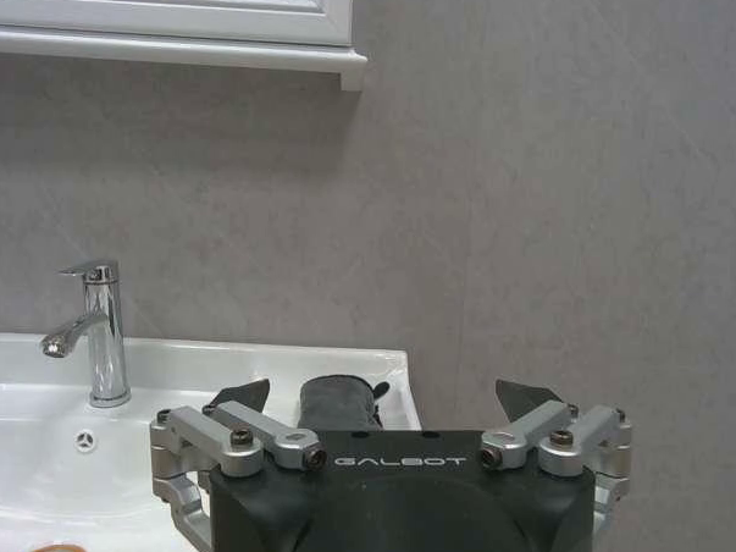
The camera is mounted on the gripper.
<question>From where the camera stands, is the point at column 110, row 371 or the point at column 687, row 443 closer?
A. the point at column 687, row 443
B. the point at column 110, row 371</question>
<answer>B</answer>
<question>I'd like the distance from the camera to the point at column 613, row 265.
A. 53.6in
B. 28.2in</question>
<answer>B</answer>
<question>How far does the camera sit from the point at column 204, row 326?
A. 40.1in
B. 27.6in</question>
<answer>B</answer>
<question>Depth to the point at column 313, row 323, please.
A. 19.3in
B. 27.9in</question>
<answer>B</answer>
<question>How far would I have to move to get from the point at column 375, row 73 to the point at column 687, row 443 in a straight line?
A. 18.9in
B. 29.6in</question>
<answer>B</answer>
